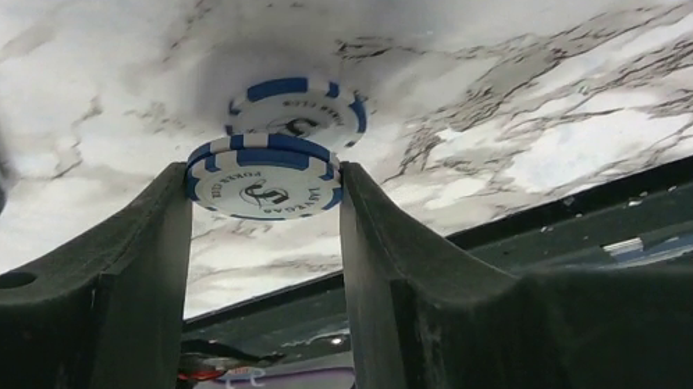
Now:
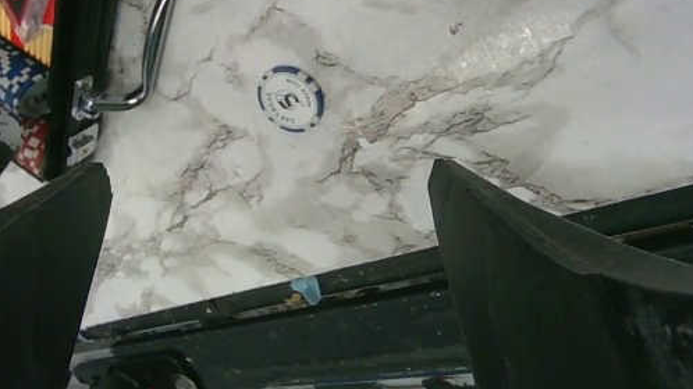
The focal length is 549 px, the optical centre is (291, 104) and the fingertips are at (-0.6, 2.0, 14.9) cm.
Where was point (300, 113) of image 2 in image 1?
[323, 136]
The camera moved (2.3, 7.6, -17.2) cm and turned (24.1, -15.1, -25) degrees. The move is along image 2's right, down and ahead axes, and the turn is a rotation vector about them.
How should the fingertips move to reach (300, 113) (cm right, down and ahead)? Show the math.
Same point in image 1: (323, 136)
Lens distortion: small
Corrected for the turn = (323, 136) rotated by (-24.1, 15.1, 25) degrees = (409, 439)
Shift in y = 439 − 113 = 326 px
Pixels from centre = 439 − 104 = 335 px
Depth = (focal length × move down − pixels from centre × move ahead) ÷ shift = (549 × 7.6 − 335 × (-17.2)) ÷ 326 = (4172.4 − (-5762)) ÷ 326 = 9934.4 ÷ 326 = 30.5 cm
Right of the camera = (x − centre x) × depth ÷ focal length = (300 − 291) × 30.5 ÷ 549 = 0.5 cm
Down from the camera = (y − centre y) × depth ÷ focal length = (113 − 104) × 30.5 ÷ 549 = 0.5 cm
Offset = (right, down, depth) − fingertips = (0.5, 0.5, 30.5) − (-0.6, 2.0, 14.9) = (1.1, -1.5, 15.6) cm
If I closed now, would that point be between the fingertips? no
